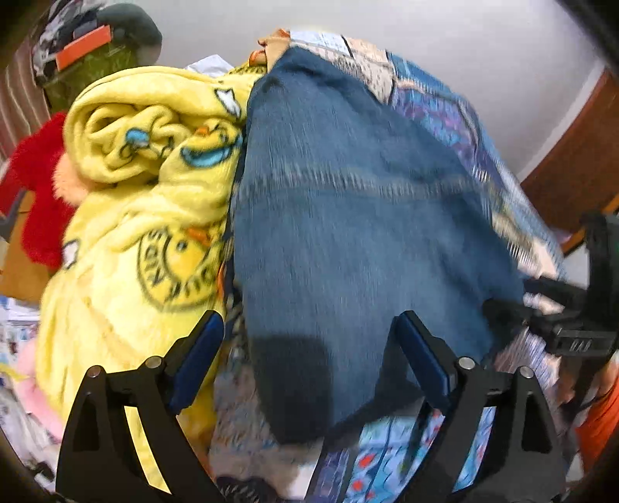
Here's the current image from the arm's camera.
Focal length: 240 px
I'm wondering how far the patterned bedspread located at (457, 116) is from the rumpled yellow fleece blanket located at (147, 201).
59.2 cm
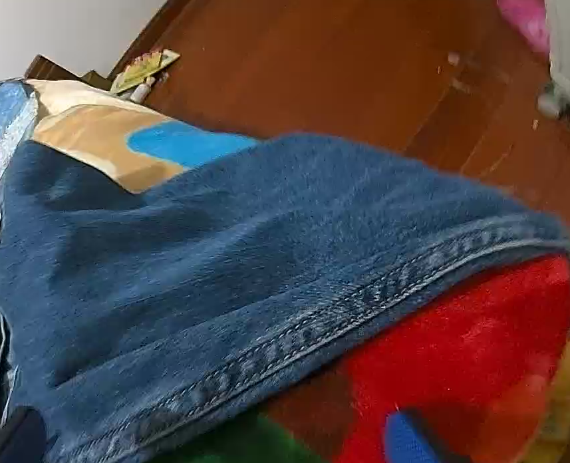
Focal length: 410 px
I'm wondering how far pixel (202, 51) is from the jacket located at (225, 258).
131.4 cm
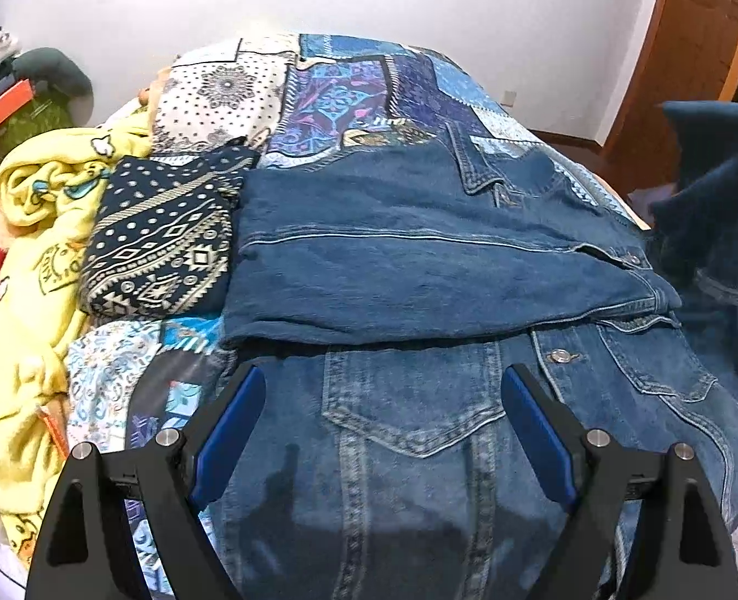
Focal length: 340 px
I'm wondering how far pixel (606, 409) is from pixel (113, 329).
40.7 cm
